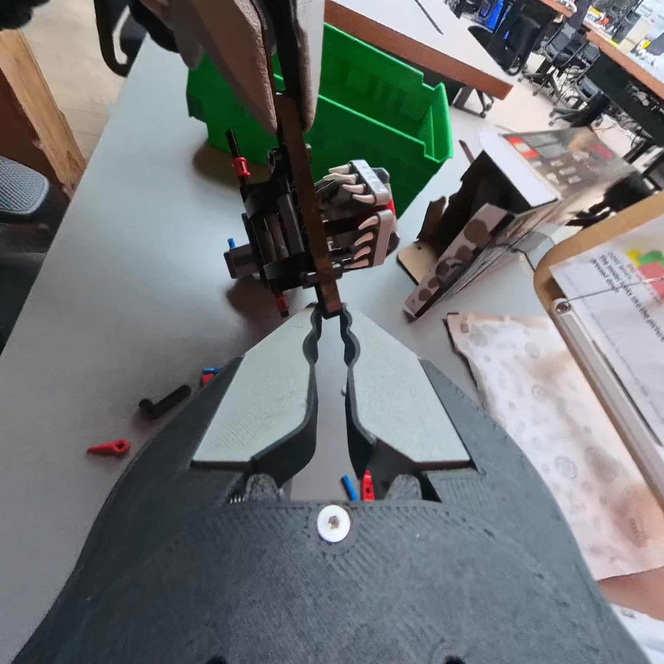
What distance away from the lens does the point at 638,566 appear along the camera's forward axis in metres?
0.238

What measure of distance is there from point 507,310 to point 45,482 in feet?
1.559

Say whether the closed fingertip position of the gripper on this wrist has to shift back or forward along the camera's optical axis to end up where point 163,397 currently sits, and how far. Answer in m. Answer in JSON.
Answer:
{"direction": "forward", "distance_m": 0.053}

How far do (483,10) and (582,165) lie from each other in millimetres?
4652

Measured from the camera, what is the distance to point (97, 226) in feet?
0.827

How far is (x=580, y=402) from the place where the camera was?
0.973ft

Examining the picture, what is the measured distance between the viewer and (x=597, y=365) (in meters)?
0.256

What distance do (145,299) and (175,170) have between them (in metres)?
0.174

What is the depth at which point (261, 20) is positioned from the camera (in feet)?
0.291

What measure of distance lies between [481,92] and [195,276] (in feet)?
2.979

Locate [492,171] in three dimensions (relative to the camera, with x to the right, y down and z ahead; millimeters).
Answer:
(178, -178, 309)

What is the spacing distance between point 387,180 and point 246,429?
0.436ft

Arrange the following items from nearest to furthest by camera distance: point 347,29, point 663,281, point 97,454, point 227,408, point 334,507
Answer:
point 334,507 < point 227,408 < point 97,454 < point 663,281 < point 347,29

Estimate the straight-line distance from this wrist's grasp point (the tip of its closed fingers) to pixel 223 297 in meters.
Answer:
0.147

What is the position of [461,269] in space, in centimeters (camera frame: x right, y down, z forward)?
(11.9, -5.8, 25.7)

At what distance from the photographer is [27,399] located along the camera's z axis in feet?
0.594

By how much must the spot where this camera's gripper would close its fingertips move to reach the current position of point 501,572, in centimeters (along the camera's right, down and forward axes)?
(2.7, 5.2, -10.9)

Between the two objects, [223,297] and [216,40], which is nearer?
[216,40]

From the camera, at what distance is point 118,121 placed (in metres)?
0.319

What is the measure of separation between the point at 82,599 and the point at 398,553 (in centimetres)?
5.1

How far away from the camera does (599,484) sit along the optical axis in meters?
0.257

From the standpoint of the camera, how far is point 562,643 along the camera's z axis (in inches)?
1.49

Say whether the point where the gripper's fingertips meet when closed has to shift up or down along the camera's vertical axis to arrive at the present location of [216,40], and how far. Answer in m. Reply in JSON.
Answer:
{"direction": "up", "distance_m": 0.079}

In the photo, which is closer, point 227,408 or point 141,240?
point 227,408

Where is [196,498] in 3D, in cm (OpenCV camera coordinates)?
(-2.8, 3.4, 5.7)

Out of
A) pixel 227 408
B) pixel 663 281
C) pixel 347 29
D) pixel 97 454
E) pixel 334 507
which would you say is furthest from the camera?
pixel 347 29

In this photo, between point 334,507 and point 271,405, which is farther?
point 271,405
